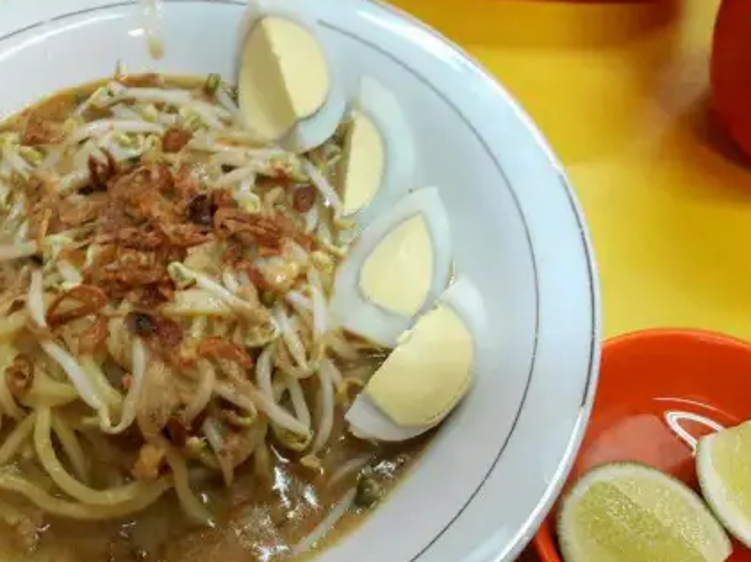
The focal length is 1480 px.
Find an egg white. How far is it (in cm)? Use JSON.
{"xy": [377, 418], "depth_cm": 38.9}
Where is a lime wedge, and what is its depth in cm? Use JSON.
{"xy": [639, 543], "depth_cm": 37.4}
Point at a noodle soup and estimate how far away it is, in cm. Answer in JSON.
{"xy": [123, 348], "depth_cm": 39.7}
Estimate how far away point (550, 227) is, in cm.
39.6
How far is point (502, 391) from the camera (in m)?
0.380
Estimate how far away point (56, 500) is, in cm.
40.3
